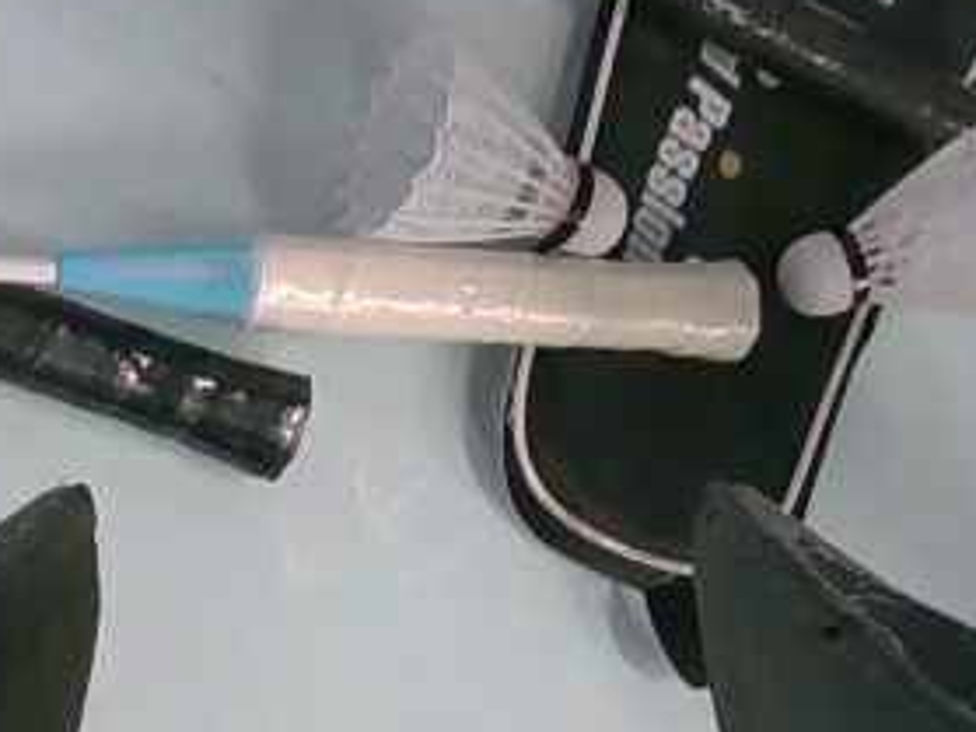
Operator: Suppose two copies of the white racket grip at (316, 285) slid sideways at the same speed in opposite directions. Which way, right or left, is the one that exits the photo first going?
Robot: left
Operator: Would tapping the white racket grip from the right move it closer to the middle of the image?
Robot: no
